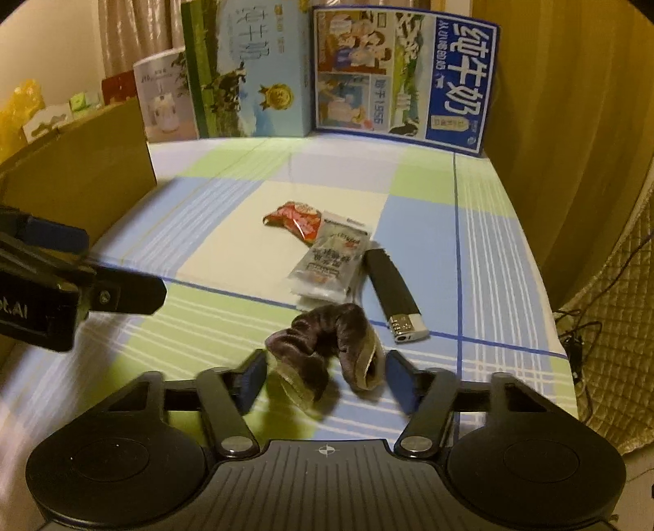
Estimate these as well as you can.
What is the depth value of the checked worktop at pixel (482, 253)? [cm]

About 24.8 cm from the camera.

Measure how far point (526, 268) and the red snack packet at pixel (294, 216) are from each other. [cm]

Roughly 21.4 cm in a straight line.

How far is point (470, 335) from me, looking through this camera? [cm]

18.8 cm.

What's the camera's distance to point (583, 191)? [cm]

47.0 cm, roughly.

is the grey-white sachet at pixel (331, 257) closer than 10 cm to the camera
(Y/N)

N.

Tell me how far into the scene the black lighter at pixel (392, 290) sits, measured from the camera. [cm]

It's roughly 20.6 cm from the lens.

